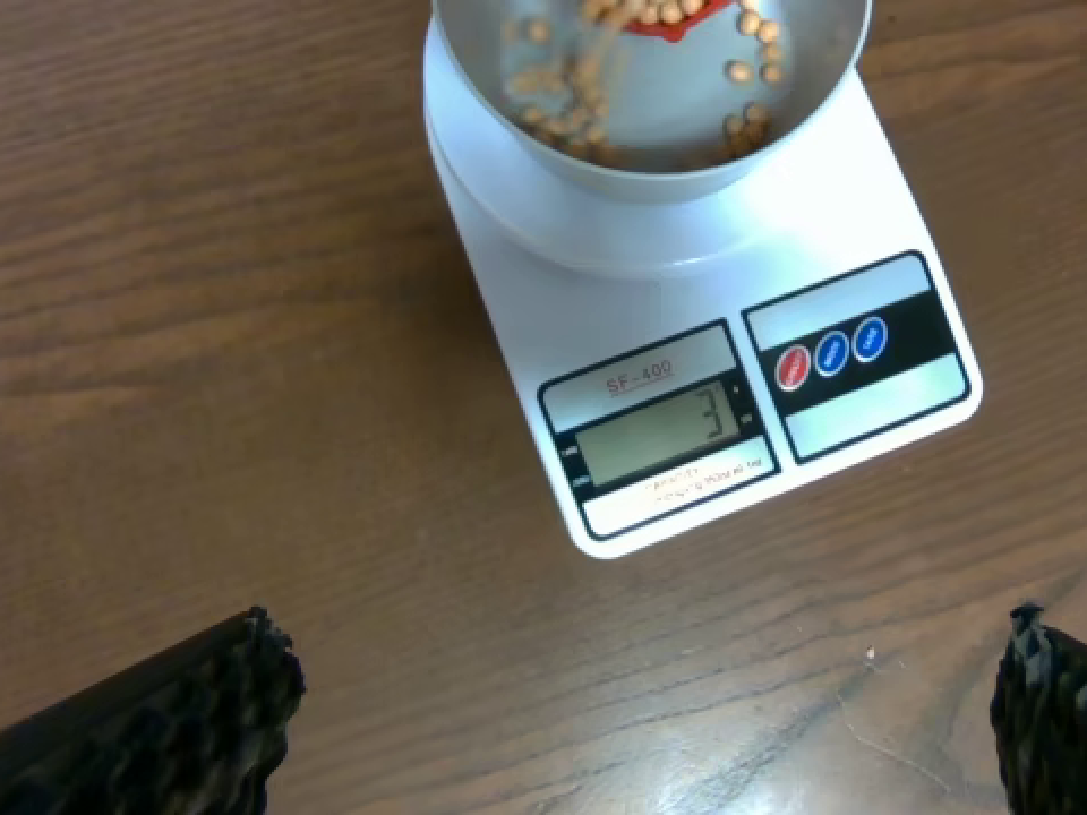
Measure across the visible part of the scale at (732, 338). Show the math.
Physical size ≈ 14.9 cm
Edge pixels: (487, 305), (893, 156)
Size in pixels = sqrt((893 - 487)^2 + (305 - 156)^2) = 432 px
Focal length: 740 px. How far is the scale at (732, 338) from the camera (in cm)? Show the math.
Distance = focal length * physical size / size in pixels = 740 * 14.9 / 432 = 25.5 cm
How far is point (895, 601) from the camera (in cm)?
25.7
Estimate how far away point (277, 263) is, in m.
0.264
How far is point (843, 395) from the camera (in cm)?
25.0
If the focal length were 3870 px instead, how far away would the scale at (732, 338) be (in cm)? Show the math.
Distance = focal length * physical size / size in pixels = 3870 * 14.9 / 432 = 133.5 cm
